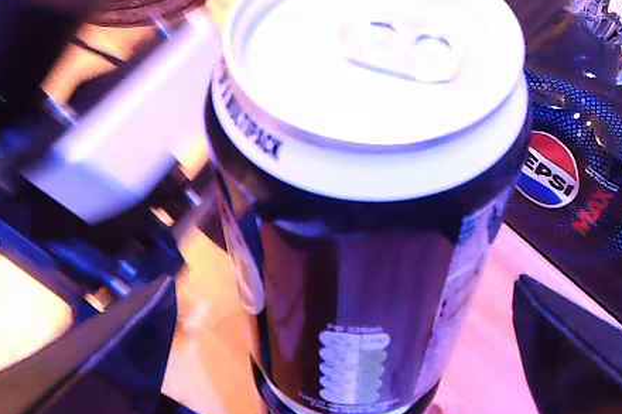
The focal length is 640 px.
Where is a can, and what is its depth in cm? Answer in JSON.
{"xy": [368, 119], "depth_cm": 10.7}
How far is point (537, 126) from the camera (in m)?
0.44
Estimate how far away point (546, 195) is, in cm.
45.4
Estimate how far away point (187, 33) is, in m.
0.19
